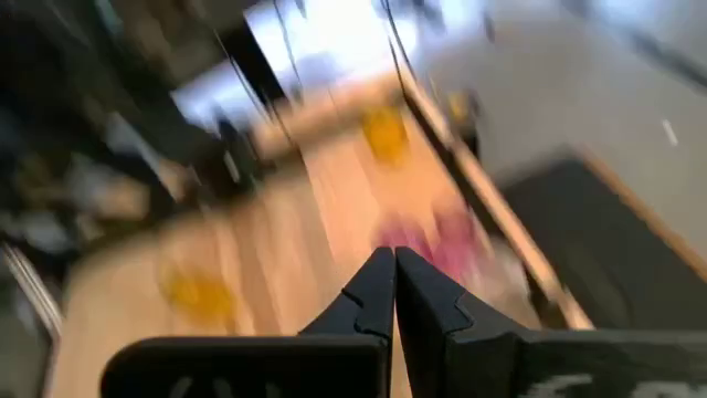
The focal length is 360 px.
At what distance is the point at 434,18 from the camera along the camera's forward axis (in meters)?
2.199

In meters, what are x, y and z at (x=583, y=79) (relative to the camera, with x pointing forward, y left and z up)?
(1.643, -1.034, 0.554)

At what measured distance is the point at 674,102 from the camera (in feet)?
4.775

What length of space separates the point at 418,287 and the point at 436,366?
0.016 metres

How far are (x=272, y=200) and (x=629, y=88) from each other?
1.676 meters

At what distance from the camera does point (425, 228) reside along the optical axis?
1.579ft

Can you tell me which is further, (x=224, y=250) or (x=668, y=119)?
(x=668, y=119)

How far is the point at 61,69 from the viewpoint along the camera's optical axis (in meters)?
0.211

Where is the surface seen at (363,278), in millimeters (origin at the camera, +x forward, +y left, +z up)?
(80, -1, -18)

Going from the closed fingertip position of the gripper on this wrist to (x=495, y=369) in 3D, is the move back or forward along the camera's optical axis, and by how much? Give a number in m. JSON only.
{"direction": "back", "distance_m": 0.067}

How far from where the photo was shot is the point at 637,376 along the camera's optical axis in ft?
0.116

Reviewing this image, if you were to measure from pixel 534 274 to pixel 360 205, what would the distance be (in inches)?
9.73

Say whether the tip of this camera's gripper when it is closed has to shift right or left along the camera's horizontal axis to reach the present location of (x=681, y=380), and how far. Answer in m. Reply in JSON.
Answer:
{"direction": "right", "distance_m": 0.021}

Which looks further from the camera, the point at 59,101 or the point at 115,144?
the point at 115,144

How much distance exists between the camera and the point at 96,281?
0.658 meters

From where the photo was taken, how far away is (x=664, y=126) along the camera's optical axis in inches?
55.64

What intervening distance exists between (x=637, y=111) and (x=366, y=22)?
5.244 feet

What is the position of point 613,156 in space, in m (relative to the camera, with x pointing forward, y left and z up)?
(1.409, -1.005, 0.168)

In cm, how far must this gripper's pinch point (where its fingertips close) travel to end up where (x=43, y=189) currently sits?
26.5

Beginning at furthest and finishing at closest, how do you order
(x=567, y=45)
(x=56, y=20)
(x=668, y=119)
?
1. (x=567, y=45)
2. (x=668, y=119)
3. (x=56, y=20)

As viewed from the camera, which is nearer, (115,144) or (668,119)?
(115,144)

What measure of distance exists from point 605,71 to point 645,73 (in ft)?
0.492

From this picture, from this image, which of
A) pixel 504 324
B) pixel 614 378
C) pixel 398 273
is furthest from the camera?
pixel 398 273

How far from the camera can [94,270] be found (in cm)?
67.5

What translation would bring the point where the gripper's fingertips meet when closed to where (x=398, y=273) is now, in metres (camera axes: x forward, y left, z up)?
(-0.023, 0.001, 0.000)

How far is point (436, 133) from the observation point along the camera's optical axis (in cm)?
59.3

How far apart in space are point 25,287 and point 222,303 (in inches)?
15.10
